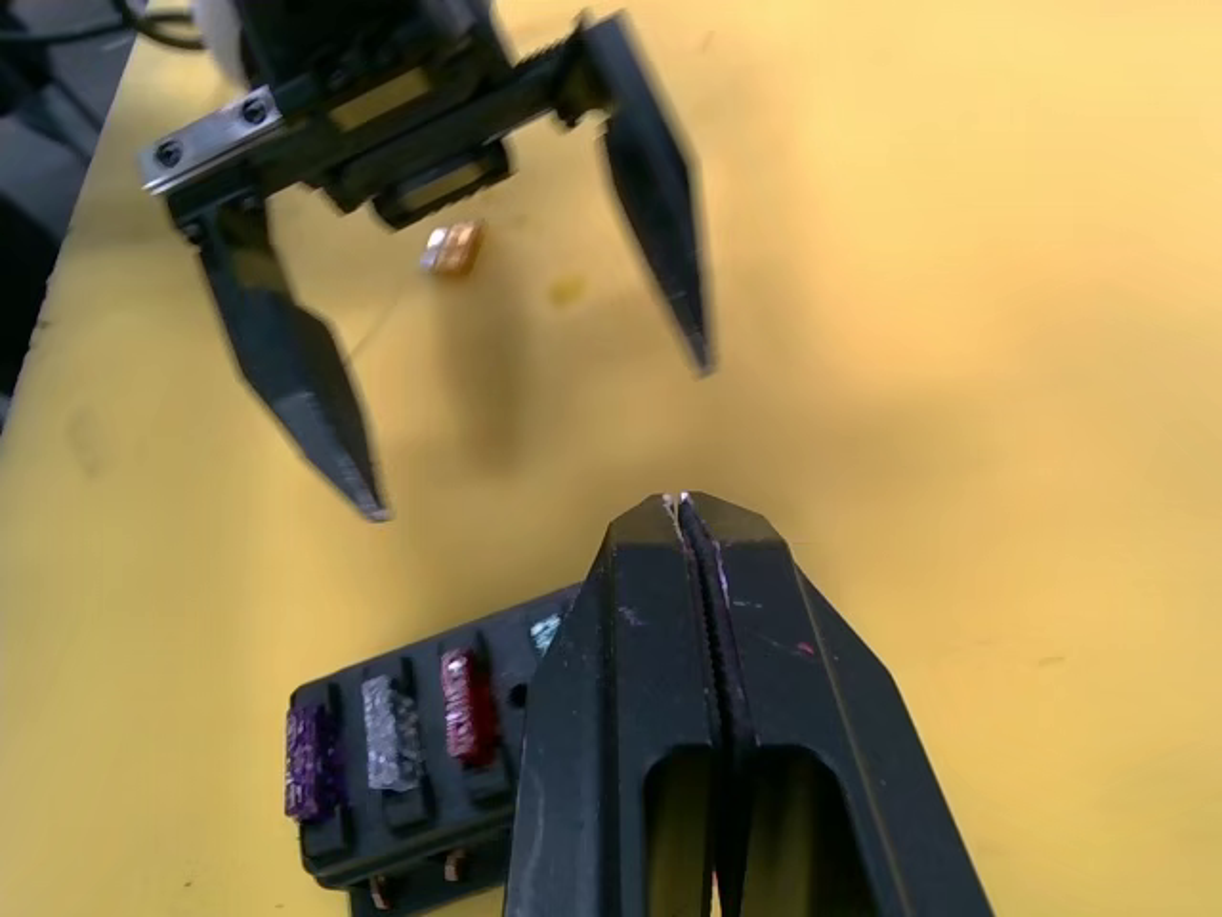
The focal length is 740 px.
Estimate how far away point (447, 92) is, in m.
0.151
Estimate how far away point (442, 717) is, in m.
0.134
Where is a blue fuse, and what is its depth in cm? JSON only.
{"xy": [392, 721], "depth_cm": 13.0}
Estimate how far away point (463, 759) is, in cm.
12.4
